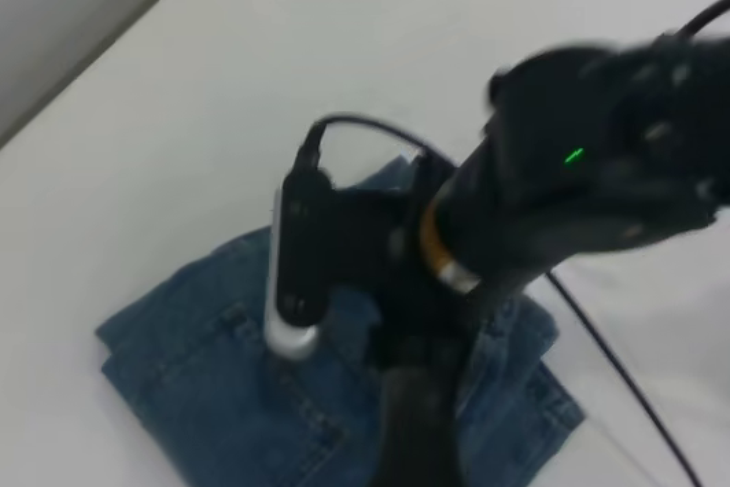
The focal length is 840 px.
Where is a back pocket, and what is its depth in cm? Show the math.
Pixel: (225, 408)
Endpoints: (178, 469), (292, 378)
Size in pixels = √((292 - 178)² + (469 - 378)²) = 146 px
Real size ≈ 9.3 cm
Depth = focal length × real size / size in pixels = 840 × 9.3 / 146 = 53.5 cm
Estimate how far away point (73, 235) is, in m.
0.639
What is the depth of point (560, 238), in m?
0.315
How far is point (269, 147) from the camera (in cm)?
67.5
